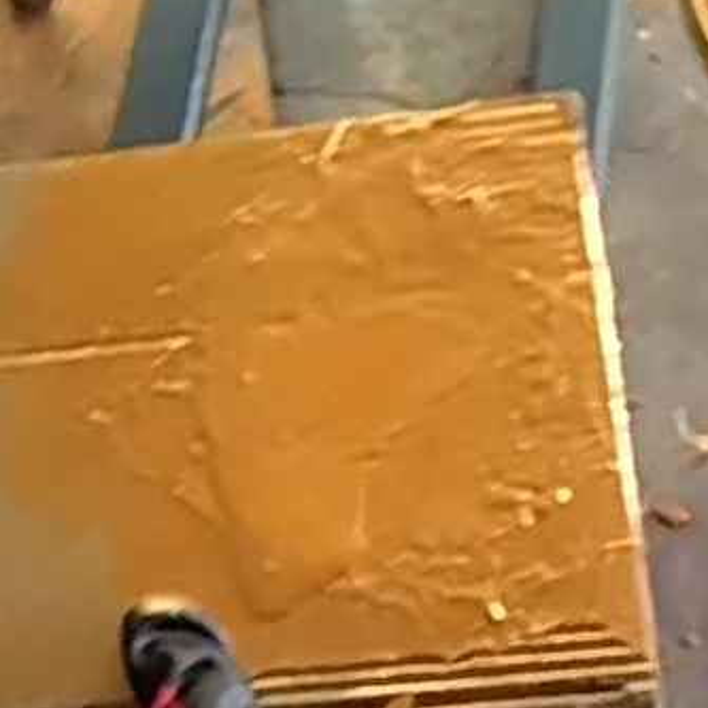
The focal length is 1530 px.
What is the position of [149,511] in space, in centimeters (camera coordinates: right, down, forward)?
(-5.4, 4.1, 39.7)

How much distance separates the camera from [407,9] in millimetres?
540

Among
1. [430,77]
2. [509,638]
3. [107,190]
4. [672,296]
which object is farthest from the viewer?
[672,296]

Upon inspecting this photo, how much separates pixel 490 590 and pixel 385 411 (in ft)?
0.177

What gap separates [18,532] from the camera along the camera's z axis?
401 mm

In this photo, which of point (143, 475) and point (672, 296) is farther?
point (672, 296)

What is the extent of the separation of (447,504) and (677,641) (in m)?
0.808

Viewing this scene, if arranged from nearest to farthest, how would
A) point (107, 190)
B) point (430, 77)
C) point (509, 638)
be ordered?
point (509, 638), point (107, 190), point (430, 77)

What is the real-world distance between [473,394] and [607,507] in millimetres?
45

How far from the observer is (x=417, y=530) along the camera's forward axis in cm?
38.8

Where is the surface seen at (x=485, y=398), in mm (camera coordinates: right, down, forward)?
(34, 12, 395)

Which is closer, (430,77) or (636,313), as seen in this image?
(430,77)

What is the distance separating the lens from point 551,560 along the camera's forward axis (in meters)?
0.381

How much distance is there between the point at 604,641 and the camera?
1.232 ft

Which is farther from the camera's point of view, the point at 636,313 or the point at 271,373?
the point at 636,313

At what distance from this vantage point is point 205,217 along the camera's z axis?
1.371 ft

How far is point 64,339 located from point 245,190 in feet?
0.209

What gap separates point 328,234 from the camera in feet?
1.352

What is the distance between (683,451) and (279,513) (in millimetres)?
852

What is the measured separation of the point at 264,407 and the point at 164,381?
1.09 inches

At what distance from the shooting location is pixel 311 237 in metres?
0.412

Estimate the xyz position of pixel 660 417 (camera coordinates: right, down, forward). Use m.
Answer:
(0.239, 0.050, 1.207)

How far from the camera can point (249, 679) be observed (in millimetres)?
379
